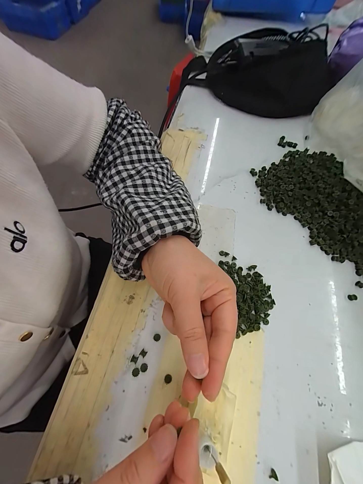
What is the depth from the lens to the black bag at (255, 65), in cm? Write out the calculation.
Opposite edges: (182, 80), (328, 69)
Actual span across the line of sight ~ 29.5 cm
Span in pixels = sqrt((328 - 182)**2 + (80 - 69)**2) = 146 px
Focal length ~ 190 px
Distance from the camera = focal length * actual span / span in pixels = 190 * 29.5 / 146 = 38.4 cm
